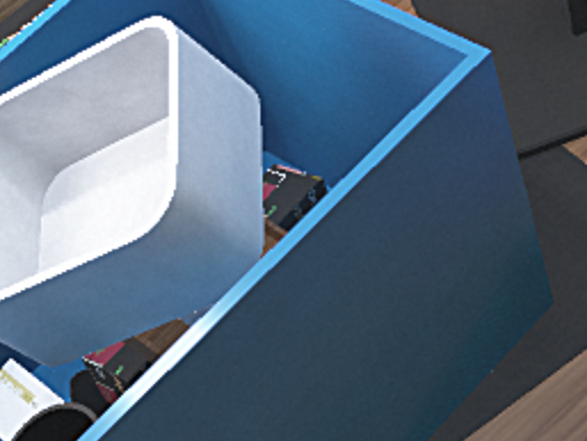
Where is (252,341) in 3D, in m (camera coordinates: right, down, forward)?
(-0.020, 0.060, 0.789)

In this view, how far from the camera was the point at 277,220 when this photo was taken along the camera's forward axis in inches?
40.28

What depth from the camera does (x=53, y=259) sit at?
0.922 m

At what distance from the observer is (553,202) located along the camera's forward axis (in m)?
1.039

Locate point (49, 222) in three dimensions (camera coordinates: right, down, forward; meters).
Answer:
(-0.144, 0.001, 0.940)

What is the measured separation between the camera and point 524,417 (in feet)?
3.099

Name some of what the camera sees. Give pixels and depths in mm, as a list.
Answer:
- bin (97, 186): 928 mm

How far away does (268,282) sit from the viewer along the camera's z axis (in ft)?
2.551

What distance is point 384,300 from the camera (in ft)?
2.809

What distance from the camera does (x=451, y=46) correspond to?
0.837 meters

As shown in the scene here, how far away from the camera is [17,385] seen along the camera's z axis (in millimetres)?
990
